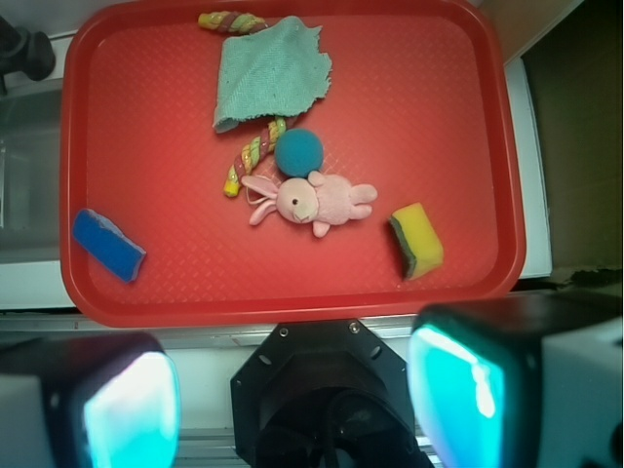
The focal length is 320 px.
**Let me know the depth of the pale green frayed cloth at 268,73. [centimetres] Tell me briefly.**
Around 27.4 centimeters.

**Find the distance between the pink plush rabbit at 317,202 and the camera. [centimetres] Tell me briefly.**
27.7 centimeters from the camera.

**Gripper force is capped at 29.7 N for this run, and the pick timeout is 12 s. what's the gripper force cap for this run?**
29.7 N

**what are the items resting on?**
They're on a red textured plastic tray.

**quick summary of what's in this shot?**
A wrist or gripper camera view of a pink plush rabbit, a teal ball, a pale green cloth, a twisted multicoloured rope, a yellow sponge and a blue block on a red tray.

